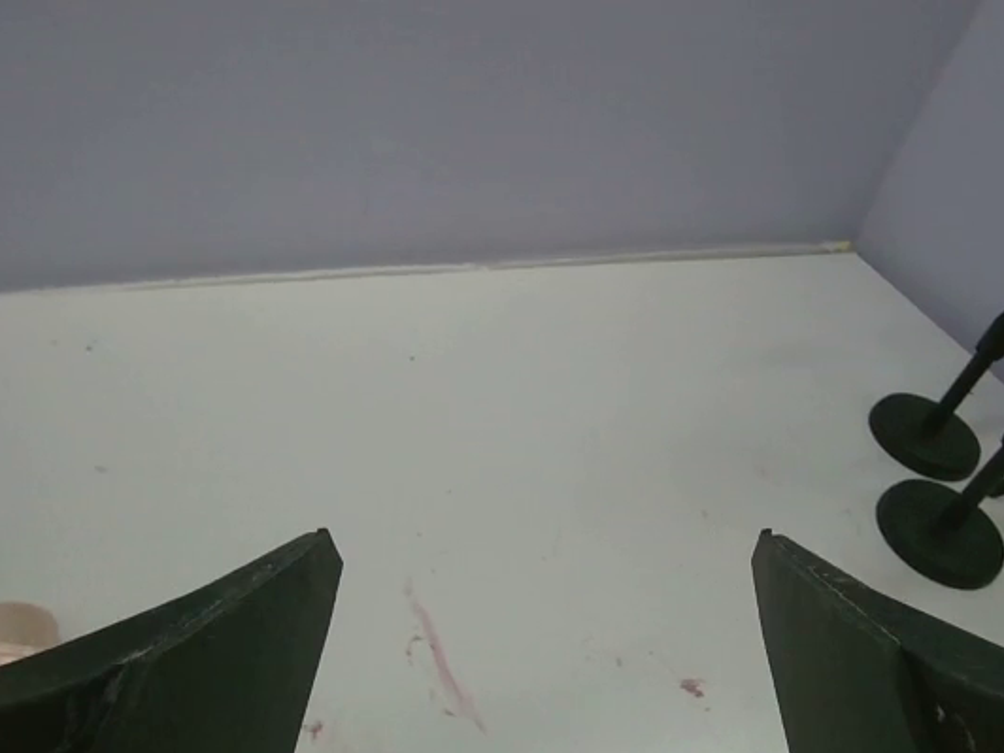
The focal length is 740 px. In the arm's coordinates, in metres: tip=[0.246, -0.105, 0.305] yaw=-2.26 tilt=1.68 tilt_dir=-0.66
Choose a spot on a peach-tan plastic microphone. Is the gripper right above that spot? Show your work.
Peach-tan plastic microphone: pixel (4, 633)
Spot straight below the gripper: below the image
Offset right in the image: about -0.245 m
Offset up in the image: about 0.127 m
Image right, in the arm's axes = (cos(yaw), sin(yaw)) = (cos(-2.26), sin(-2.26)) = (-0.636, -0.772)
Image up, in the arm's axes = (-sin(yaw), cos(yaw)) = (0.772, -0.636)
Move = offset right * image right + offset up * image up = -0.245 * (-0.636, -0.772) + 0.127 * (0.772, -0.636) = (0.254, 0.108) m
Goal = tip + move = (0.246, -0.105) + (0.254, 0.108) = (0.500, 0.003) m
Length of the move = sqrt(0.254^2 + 0.108^2) = 0.276 m
Lined up (within 0.02 m)? 0.276 >= 0.02, so no
